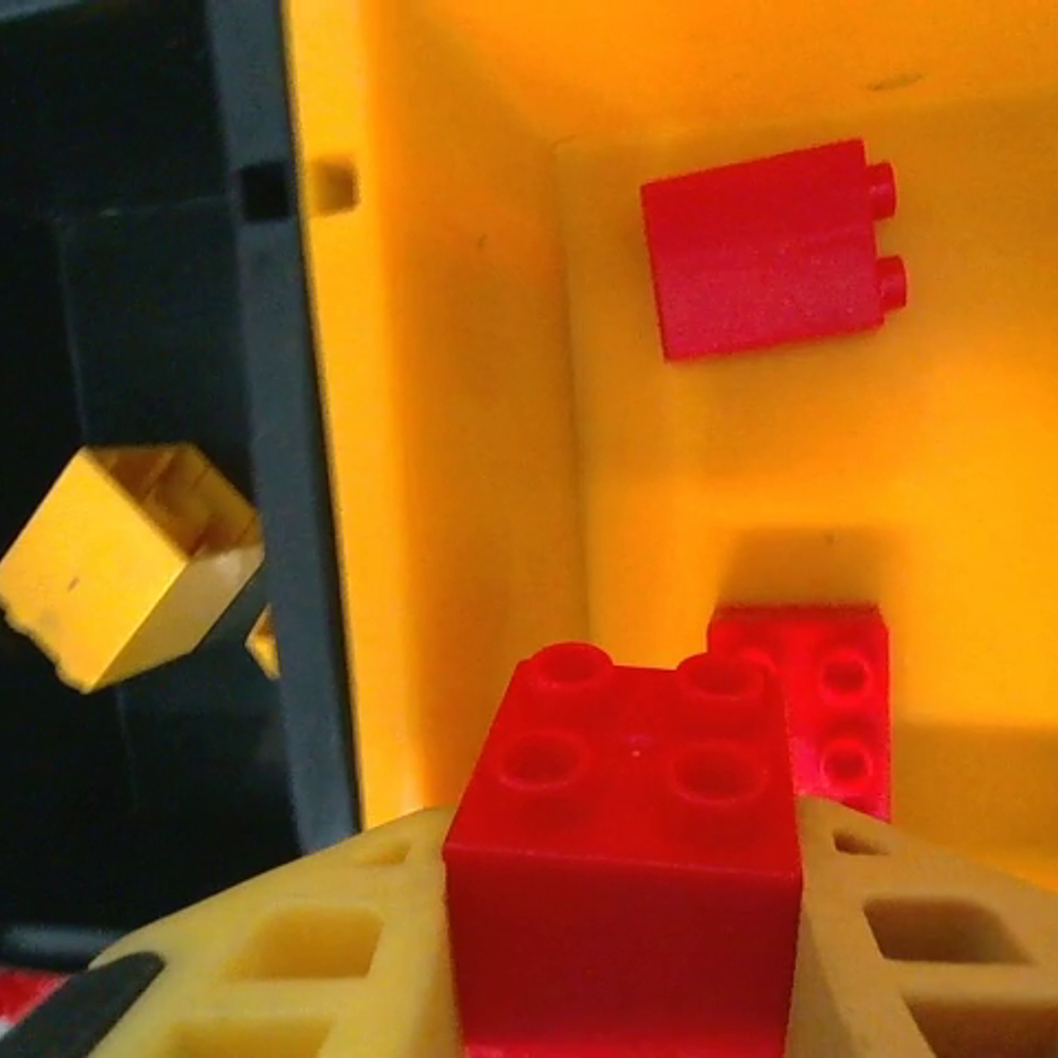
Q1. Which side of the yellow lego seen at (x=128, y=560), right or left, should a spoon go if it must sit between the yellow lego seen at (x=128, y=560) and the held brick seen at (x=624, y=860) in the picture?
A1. right

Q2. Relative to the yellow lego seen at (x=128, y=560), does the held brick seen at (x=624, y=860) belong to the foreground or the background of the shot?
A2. the foreground

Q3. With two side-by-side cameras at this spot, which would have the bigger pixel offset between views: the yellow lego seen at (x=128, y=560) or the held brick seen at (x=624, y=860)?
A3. the held brick

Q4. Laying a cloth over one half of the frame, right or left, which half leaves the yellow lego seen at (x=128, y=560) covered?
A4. left

